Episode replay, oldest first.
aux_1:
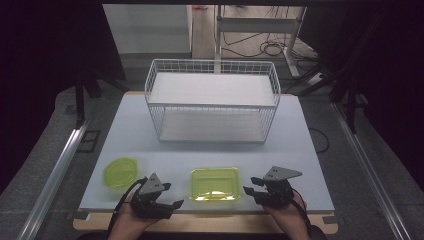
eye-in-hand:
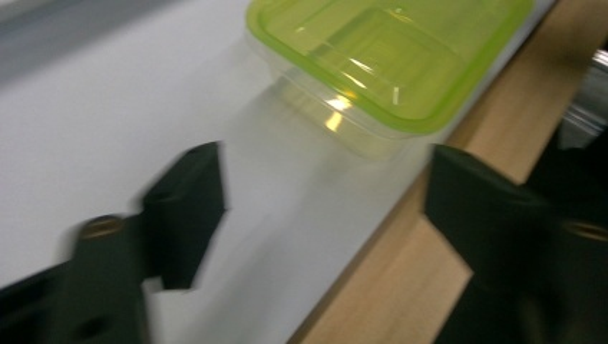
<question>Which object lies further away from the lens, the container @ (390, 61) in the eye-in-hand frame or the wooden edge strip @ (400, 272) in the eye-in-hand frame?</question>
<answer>The container.</answer>
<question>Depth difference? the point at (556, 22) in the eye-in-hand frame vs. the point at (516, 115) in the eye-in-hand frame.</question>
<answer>5.7 centimetres.</answer>
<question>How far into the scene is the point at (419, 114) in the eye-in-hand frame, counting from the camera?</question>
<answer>19.5 centimetres.</answer>
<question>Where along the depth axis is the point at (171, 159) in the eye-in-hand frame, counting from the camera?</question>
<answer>16.6 centimetres.</answer>
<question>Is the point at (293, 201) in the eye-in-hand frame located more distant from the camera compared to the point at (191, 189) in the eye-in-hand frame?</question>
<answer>Yes.</answer>
